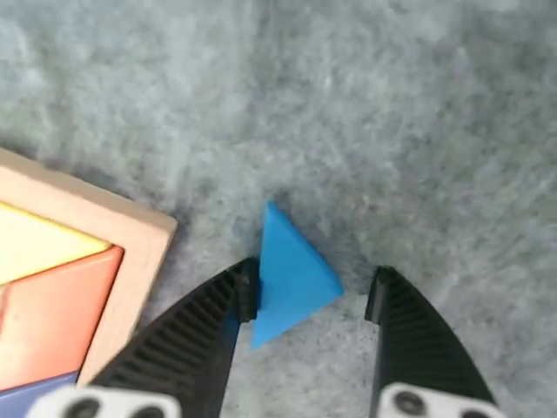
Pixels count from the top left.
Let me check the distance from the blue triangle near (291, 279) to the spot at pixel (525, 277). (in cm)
I get 6.9 centimetres.
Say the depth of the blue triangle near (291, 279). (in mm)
It's 110 millimetres away.
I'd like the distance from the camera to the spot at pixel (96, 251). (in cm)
I'd say 10.5 centimetres.
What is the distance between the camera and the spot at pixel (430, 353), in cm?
Around 8.6 centimetres.
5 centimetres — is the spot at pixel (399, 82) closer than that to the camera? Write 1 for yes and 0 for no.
0
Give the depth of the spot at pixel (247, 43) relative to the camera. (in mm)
92 millimetres.
